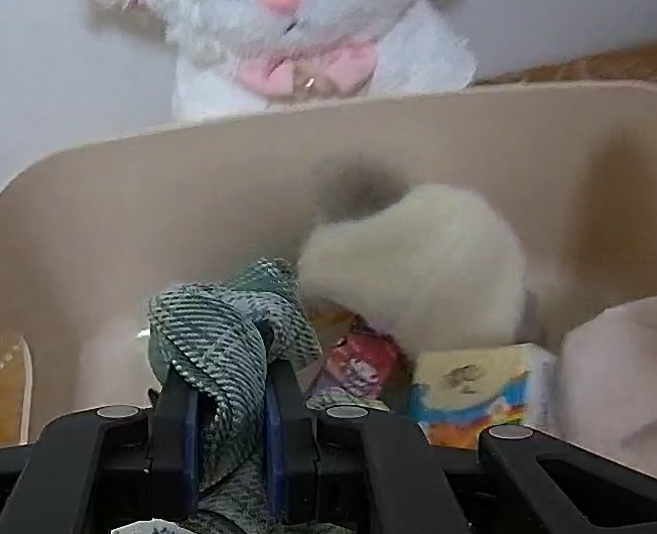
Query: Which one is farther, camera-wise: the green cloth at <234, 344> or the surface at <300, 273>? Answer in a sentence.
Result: That would be the surface at <300, 273>.
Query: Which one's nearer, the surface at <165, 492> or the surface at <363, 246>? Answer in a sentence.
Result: The surface at <165, 492> is closer to the camera.
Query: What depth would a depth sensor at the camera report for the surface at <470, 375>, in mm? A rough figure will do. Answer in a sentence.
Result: The surface at <470, 375> sits about 259 millimetres away.
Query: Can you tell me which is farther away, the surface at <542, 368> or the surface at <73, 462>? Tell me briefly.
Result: Farther: the surface at <542, 368>
